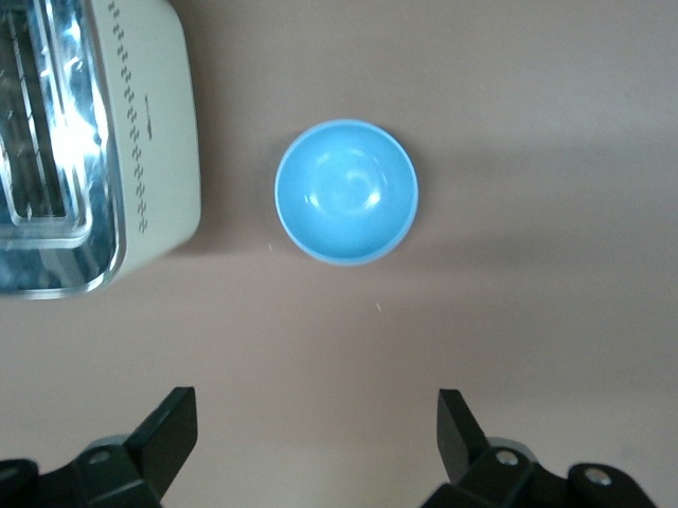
**quick q: pixel (202, 367) under 35 cm from the cam?
[A] No [B] Yes**
[A]

**Depth estimate for pixel (47, 329), please.
[A] 48.9 cm [B] 85.6 cm**
[A]

**i need the depth for pixel (440, 210)
[A] 44.4 cm [B] 82.4 cm**
[A]

**How far does pixel (640, 160) lie from the point of view of this shot?
[A] 42.4 cm [B] 24.4 cm [C] 73.5 cm**
[A]

**Do you think pixel (81, 466) or pixel (595, 182) is closer to the camera?
[A] pixel (81, 466) [B] pixel (595, 182)**
[A]

**Pixel (440, 210) from pixel (595, 182), distance?
[A] 16.5 cm [B] 28.4 cm [C] 48.9 cm [D] 9.6 cm**
[A]

**At what distance from the camera does pixel (423, 16) appear?
[A] 39.5 cm [B] 79.5 cm**
[A]

**Estimate, in the real 3D scene, the distance from pixel (640, 160) to pixel (423, 16).
[A] 10.4 cm [B] 26.9 cm [C] 6.5 cm [D] 16.7 cm**
[B]

